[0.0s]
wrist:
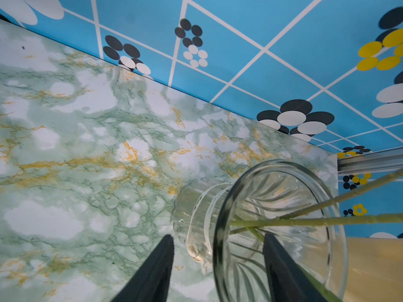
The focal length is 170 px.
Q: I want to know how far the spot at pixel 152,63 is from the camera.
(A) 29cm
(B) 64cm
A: A
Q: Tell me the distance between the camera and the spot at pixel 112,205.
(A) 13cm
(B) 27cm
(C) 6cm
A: B
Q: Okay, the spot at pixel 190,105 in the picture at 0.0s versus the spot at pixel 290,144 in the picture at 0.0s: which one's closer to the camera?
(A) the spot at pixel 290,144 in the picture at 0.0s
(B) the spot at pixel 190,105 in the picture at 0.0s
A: B
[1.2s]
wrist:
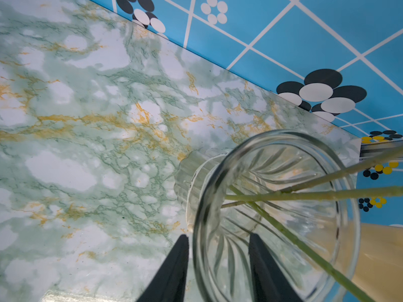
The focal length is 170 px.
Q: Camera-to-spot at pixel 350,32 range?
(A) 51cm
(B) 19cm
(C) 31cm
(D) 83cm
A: B
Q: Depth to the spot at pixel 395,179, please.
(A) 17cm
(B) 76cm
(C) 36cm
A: C
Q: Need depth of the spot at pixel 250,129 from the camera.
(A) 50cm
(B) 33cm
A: B
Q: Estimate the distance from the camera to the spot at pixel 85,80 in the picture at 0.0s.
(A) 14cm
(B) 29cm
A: B
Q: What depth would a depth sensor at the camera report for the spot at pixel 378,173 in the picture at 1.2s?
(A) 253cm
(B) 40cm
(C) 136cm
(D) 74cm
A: B
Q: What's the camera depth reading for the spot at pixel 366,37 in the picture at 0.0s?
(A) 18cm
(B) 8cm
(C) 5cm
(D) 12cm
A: A
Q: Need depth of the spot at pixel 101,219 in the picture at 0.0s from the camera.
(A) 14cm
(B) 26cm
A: B
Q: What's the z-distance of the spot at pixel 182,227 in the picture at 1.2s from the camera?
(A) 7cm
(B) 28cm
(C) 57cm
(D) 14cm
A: B
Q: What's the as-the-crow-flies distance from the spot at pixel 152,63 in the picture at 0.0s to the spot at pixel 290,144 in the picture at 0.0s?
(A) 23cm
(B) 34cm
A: B
